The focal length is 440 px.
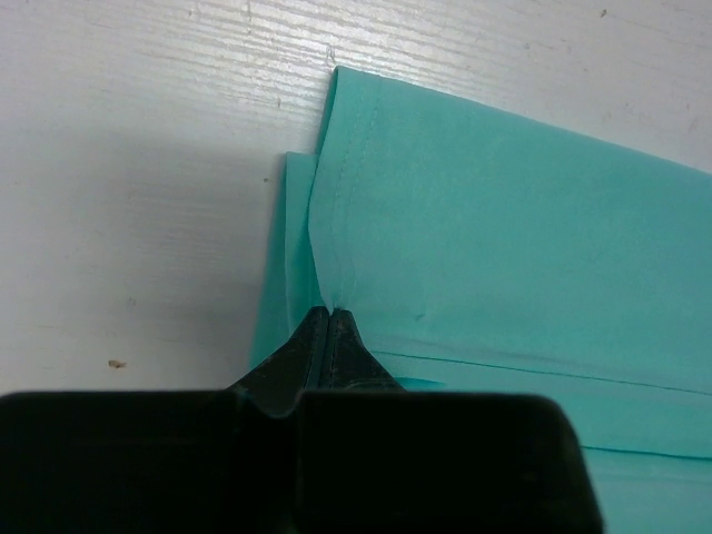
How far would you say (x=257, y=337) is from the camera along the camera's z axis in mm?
191

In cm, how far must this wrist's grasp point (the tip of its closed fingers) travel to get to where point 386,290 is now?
4.5

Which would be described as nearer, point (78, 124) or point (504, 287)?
point (78, 124)

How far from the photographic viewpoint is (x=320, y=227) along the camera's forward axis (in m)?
0.178

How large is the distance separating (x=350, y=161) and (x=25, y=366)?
0.159m

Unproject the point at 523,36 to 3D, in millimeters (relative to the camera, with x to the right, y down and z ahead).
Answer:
(70, -93, 172)

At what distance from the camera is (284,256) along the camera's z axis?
18.2 centimetres

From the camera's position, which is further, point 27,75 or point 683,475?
point 683,475

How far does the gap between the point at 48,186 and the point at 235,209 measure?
0.068 metres

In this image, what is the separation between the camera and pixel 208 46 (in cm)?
15.5

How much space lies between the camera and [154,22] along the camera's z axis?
15.0 centimetres

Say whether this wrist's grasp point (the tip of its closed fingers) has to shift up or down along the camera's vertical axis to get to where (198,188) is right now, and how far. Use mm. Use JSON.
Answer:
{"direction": "up", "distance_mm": 49}

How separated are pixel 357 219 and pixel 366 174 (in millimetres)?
19

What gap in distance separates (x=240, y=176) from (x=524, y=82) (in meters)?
0.121

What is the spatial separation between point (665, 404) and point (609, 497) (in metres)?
0.065

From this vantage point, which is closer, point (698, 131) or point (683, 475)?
point (698, 131)

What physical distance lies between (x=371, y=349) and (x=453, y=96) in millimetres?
112

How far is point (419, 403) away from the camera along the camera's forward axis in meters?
0.034

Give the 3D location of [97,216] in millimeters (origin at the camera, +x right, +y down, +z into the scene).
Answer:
(-96, -21, 166)

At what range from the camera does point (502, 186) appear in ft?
0.614

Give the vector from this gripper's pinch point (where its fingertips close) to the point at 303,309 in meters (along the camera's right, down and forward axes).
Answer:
(-0.013, -0.001, 0.034)

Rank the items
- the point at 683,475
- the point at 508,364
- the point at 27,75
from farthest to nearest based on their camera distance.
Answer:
1. the point at 683,475
2. the point at 508,364
3. the point at 27,75

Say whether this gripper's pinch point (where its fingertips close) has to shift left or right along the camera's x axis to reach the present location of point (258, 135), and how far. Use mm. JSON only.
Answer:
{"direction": "left", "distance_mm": 29}

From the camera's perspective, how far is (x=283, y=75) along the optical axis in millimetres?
162

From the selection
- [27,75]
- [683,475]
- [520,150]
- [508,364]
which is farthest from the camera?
[683,475]

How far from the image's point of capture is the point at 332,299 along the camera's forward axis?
0.181 m

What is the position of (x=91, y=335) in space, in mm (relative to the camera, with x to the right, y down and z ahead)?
(-106, 27, 180)
